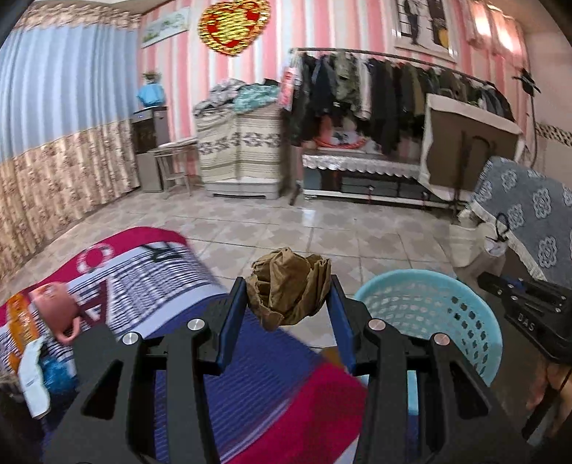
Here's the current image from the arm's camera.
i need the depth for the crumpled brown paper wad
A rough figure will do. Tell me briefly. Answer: The range from the camera to the crumpled brown paper wad is 11 cm.
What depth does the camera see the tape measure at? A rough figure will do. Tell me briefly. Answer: I can't spot any tape measure.
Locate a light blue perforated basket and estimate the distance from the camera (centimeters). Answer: (x=465, y=316), 27 cm
